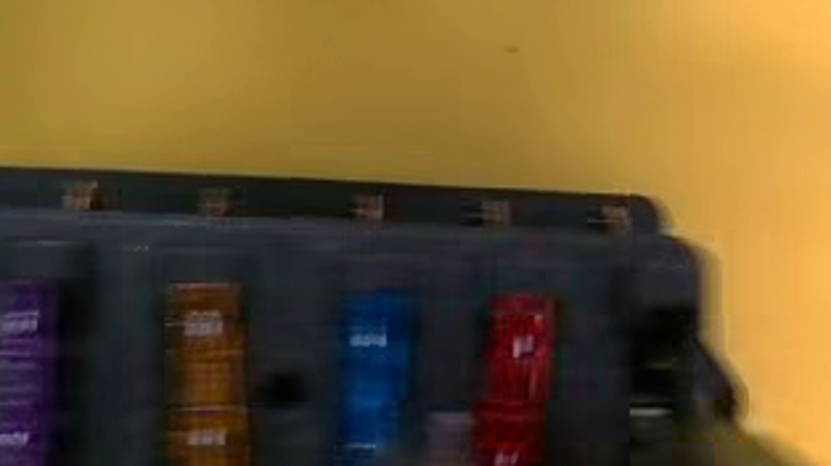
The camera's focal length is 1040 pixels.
Prompt: The blue fuse at <374, 316> — real length? In centimetres, please. Round it.
Response: ~2 centimetres

Prompt: How far off is the blue fuse at <374, 316> from whoever took this picture? In centimetres, please. Round it.
Response: ~11 centimetres

